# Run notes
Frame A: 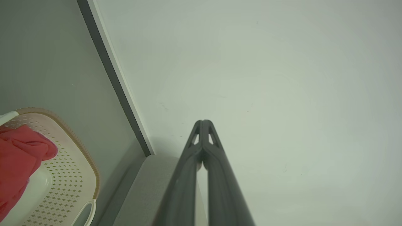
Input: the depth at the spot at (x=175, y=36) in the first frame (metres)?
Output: ~0.538 m
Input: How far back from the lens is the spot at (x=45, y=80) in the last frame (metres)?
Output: ~0.414 m
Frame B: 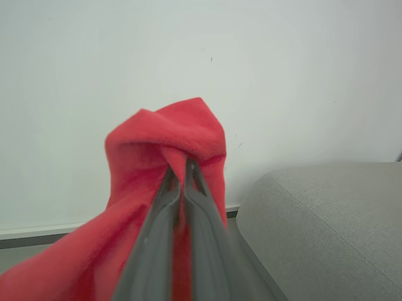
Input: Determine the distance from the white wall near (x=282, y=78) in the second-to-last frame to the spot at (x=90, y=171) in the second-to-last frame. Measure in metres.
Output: ~0.708 m
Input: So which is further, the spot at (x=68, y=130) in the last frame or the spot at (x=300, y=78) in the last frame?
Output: the spot at (x=300, y=78) in the last frame
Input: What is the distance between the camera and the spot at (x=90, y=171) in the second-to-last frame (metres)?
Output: ~0.393 m
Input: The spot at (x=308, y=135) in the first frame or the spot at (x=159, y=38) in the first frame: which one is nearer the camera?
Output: the spot at (x=159, y=38) in the first frame
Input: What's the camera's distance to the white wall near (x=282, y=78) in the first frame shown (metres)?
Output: ~0.591 m
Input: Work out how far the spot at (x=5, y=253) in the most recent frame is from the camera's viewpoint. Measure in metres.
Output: ~0.485 m
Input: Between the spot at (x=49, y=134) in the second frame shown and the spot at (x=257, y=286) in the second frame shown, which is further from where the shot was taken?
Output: the spot at (x=257, y=286) in the second frame shown
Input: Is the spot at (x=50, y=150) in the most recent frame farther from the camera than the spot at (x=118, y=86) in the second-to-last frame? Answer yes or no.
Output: no
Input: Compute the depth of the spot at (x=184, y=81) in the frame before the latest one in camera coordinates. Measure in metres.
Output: ~0.626 m
